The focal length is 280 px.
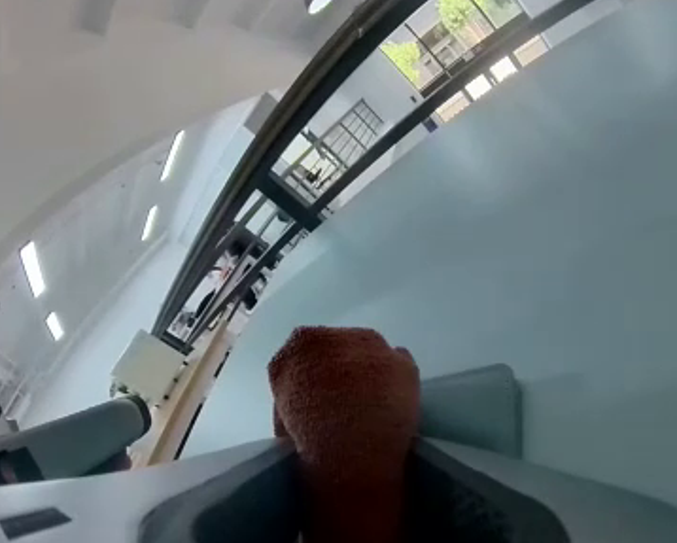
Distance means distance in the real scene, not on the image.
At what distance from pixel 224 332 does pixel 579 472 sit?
3.955 feet

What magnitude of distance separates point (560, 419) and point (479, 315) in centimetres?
7.4

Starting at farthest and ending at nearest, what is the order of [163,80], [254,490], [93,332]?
[93,332] > [163,80] > [254,490]

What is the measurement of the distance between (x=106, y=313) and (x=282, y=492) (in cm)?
692.4

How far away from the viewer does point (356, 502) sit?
0.07 metres

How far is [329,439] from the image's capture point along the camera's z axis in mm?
76

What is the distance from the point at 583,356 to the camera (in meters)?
0.09

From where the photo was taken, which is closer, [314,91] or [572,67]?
[572,67]

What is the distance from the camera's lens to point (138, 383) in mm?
1074

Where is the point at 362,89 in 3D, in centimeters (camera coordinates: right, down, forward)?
(51.6, -431.5, 621.6)

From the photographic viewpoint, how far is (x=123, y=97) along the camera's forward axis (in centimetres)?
228.8

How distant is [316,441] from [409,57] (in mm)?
7504

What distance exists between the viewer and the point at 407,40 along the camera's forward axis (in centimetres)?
532.5

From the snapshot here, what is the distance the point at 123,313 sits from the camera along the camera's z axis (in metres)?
5.23

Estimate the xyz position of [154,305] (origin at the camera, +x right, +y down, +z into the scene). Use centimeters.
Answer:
(-407.5, 68.4, 569.4)

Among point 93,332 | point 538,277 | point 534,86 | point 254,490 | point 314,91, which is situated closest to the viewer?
point 254,490

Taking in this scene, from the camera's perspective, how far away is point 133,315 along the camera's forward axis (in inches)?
210.44

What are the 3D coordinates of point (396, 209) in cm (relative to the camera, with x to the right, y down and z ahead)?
(7.5, -8.2, 36.6)

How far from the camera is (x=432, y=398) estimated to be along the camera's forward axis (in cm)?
12.1

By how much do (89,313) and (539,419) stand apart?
7.00 metres

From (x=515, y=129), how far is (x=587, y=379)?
0.906 feet

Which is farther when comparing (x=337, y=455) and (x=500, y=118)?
(x=500, y=118)
